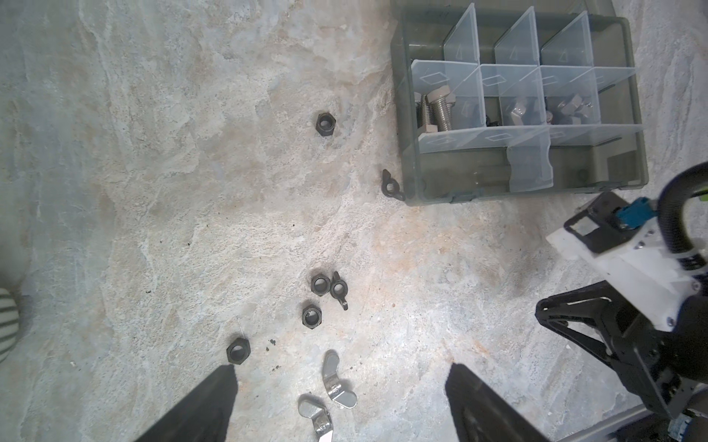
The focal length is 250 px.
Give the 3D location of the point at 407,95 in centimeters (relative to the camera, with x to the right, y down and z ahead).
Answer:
(6.9, -13.8, 26.2)

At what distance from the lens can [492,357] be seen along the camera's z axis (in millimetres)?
305

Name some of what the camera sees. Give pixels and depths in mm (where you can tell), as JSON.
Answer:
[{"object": "loose black wing nut", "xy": [339, 291], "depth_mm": 279}, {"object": "organizer box", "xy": [628, 160]}]

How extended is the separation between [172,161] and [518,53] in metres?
0.415

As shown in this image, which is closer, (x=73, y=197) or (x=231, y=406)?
(x=231, y=406)

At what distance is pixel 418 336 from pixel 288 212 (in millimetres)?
203

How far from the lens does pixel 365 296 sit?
285 millimetres

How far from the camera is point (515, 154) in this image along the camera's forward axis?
0.309 m

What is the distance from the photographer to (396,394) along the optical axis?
284 millimetres

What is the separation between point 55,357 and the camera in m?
0.236

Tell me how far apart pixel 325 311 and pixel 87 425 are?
0.248 meters

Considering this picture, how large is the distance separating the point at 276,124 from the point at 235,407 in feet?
0.946

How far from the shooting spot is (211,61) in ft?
0.896

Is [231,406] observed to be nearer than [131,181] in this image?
Yes

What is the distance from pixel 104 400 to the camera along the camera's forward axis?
0.789ft

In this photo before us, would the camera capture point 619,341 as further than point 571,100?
No

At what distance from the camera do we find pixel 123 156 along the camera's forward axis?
0.255 meters

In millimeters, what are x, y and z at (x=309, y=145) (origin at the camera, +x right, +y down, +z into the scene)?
(-38, -95, 285)
